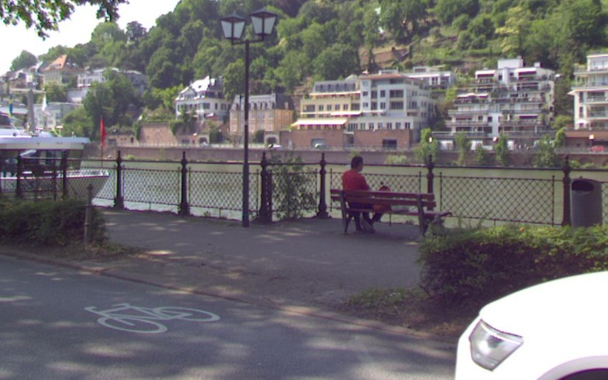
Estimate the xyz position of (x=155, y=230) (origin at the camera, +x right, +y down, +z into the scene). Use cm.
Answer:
(-267, 69, 1332)

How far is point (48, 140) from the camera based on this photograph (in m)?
42.9

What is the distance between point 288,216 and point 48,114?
35.2m

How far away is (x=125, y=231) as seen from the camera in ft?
43.6

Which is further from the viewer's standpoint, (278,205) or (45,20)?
(45,20)

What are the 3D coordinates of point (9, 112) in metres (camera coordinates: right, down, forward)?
(-18.18, -4.64, 44.91)

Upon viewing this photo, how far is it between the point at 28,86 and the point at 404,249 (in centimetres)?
4003

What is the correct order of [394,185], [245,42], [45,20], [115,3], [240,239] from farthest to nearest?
1. [45,20]
2. [115,3]
3. [394,185]
4. [245,42]
5. [240,239]

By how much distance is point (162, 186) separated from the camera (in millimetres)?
15564

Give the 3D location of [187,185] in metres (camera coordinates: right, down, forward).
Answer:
(-2.37, -0.10, 14.95)

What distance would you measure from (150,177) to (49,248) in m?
5.48

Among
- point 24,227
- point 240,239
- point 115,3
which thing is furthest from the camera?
point 115,3

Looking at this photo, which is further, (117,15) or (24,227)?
(117,15)

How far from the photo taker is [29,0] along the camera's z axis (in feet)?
90.5

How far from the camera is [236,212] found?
14.1 meters

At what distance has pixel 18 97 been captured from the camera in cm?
4517

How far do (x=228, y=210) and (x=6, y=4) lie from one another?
18.8 meters

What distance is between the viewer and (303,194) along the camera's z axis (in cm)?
1565

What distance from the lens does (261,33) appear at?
42.1ft

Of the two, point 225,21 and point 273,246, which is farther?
point 225,21

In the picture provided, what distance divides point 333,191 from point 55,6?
20.6 m

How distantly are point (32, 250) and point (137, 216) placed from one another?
5.23 m

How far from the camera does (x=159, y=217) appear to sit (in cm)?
1552
